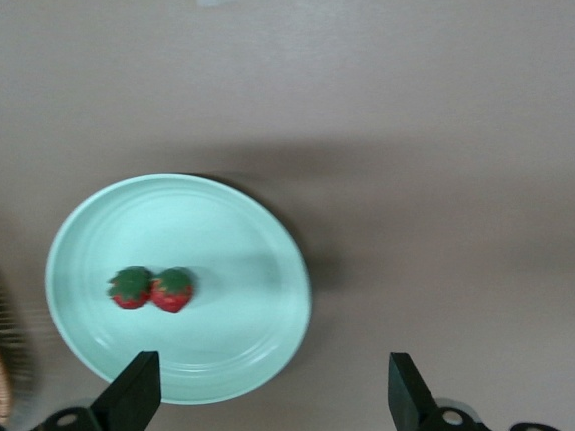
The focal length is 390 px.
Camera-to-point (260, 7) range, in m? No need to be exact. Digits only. 0.26
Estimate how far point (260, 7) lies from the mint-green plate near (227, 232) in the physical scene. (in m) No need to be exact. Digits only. 0.16
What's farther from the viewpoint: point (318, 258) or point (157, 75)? point (318, 258)
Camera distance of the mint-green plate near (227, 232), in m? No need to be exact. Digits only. 0.30
